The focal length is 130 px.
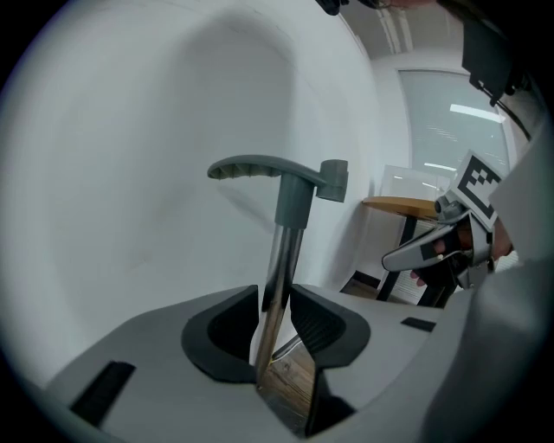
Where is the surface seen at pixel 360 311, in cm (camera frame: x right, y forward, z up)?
(4.5, 5.5, -4.9)

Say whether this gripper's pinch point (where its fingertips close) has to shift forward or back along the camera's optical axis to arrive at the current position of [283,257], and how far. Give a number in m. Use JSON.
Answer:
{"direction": "back", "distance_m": 0.019}

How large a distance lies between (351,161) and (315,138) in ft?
0.85

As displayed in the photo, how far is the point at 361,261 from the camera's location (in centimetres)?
105.4

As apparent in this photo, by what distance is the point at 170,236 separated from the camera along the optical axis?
0.12 m

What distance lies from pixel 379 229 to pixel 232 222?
1.21 meters

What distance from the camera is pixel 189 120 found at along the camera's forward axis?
10.4cm

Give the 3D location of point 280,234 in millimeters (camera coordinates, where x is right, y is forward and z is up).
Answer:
(2, 90, -9)

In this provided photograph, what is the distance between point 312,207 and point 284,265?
0.767 feet

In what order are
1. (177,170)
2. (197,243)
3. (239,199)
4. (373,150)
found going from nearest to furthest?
(177,170) < (197,243) < (239,199) < (373,150)

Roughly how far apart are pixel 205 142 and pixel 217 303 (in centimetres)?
15.7

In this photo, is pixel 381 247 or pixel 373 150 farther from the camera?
pixel 381 247

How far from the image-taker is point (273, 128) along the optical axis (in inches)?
7.05

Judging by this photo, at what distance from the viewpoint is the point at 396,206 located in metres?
0.36

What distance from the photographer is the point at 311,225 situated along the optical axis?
1.027 feet

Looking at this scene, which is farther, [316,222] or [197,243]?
[316,222]

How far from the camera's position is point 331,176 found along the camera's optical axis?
0.07 meters

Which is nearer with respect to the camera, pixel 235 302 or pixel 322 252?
pixel 235 302

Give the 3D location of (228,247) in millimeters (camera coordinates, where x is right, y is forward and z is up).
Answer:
(-67, 174, -35)

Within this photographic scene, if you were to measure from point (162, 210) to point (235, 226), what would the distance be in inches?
3.63

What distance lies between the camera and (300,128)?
0.22 m

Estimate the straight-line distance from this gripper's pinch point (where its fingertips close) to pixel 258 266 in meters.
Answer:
0.12

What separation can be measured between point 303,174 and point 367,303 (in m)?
0.09

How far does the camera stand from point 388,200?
37.0 cm

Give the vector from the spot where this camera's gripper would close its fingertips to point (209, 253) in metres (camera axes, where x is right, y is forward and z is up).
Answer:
(-0.094, 0.046, 0.013)

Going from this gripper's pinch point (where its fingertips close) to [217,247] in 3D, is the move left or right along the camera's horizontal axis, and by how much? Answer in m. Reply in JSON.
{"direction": "left", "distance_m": 0.086}

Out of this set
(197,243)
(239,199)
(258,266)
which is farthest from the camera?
(258,266)
